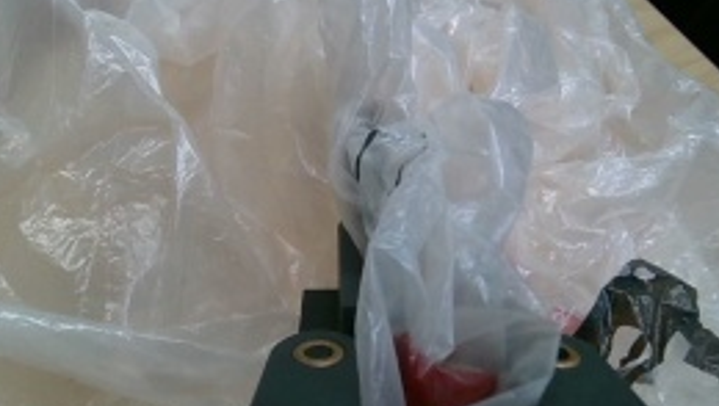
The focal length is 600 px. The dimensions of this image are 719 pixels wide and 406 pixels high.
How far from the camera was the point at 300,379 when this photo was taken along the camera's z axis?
0.231 feet

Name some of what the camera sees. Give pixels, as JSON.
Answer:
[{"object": "plastic bag", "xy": [424, 211]}]

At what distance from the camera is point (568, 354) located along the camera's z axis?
3.04 inches

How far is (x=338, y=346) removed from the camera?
77 mm

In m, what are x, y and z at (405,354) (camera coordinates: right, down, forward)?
(0.006, 0.020, 0.078)

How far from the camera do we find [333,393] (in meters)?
0.068

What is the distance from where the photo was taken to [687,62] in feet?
1.913

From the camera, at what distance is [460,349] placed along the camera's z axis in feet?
0.253

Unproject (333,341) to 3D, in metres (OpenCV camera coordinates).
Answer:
(-0.003, 0.018, 0.078)

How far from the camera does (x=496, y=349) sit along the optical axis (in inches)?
2.96

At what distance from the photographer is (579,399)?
67 mm
